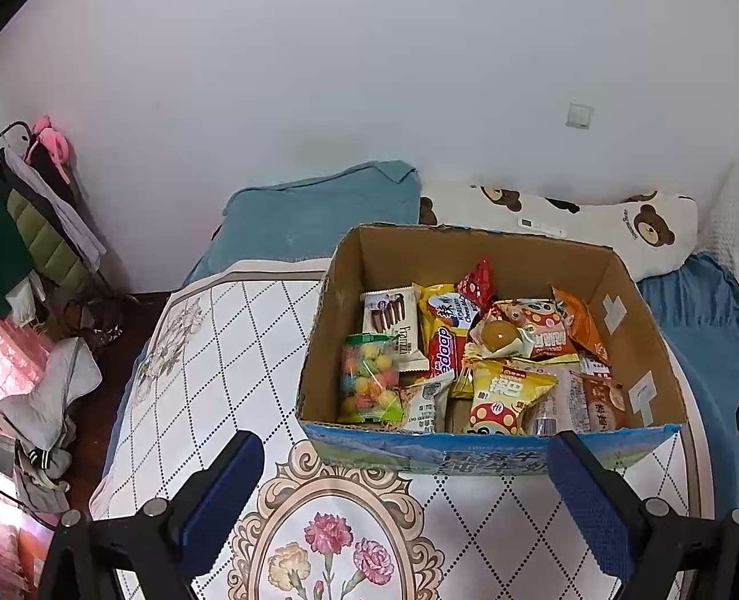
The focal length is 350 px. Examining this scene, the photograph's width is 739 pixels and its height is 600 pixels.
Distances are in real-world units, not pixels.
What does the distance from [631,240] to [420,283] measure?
0.877 metres

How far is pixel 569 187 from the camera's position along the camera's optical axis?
40.92 inches

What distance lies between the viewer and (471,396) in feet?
1.096

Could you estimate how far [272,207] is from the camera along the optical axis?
3.853ft

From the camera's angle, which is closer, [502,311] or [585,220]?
[502,311]

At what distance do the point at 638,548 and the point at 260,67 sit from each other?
1246 millimetres

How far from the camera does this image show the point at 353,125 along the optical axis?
3.411ft

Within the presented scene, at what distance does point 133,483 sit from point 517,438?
42.8 centimetres

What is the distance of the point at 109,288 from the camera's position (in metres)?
1.712

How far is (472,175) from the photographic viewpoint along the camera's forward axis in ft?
3.614

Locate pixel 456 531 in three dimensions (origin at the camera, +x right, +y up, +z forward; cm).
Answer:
(7.6, -21.4, 26.5)

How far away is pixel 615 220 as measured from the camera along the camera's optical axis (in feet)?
2.986

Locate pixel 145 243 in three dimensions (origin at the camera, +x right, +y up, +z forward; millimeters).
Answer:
(-1159, 312, 1516)

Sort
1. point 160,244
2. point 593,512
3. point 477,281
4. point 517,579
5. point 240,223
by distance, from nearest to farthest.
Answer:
point 593,512 → point 517,579 → point 477,281 → point 240,223 → point 160,244

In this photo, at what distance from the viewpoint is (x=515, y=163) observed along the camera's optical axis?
1033 millimetres

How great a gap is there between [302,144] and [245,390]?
0.970 metres

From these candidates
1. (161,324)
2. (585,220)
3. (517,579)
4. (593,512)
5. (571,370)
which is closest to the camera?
(593,512)

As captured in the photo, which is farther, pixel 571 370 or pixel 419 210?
pixel 419 210

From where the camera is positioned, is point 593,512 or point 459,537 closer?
point 593,512

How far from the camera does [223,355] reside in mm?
422

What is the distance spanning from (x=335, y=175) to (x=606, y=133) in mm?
941

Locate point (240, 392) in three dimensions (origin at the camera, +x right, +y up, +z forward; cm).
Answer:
(-15.3, -10.5, 38.0)

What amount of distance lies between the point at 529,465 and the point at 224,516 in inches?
10.67
